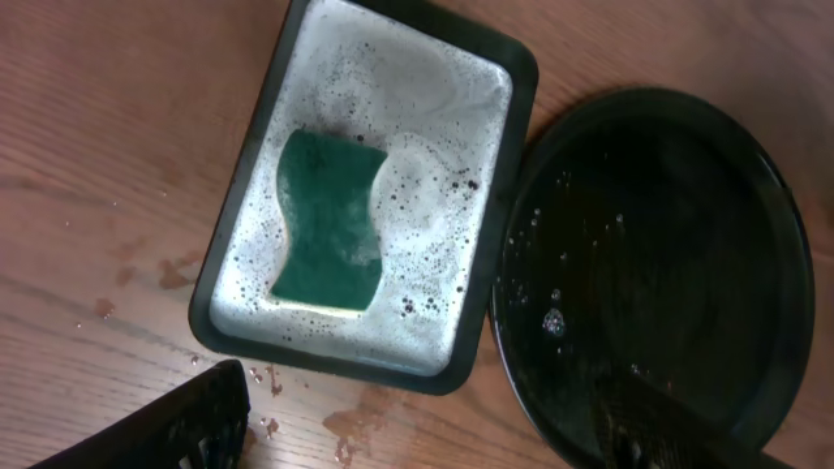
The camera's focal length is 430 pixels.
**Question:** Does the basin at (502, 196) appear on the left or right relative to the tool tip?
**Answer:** The basin at (502, 196)? right.

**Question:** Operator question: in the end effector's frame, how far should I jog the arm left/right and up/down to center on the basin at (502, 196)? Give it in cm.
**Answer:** Move the gripper 6.6cm right and 5.0cm down.

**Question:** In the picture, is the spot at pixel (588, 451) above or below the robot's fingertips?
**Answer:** The spot at pixel (588, 451) appears below the robot's fingertips in the picture.

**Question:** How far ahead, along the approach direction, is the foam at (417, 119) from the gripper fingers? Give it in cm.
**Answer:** About 26.2cm, forward only.

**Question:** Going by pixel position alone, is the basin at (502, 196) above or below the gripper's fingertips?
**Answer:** The basin at (502, 196) appears above the gripper's fingertips in the shot.

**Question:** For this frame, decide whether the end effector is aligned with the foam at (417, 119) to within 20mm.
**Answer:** Yes

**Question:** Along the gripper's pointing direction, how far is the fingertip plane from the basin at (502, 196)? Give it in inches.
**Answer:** It's 9.8in.

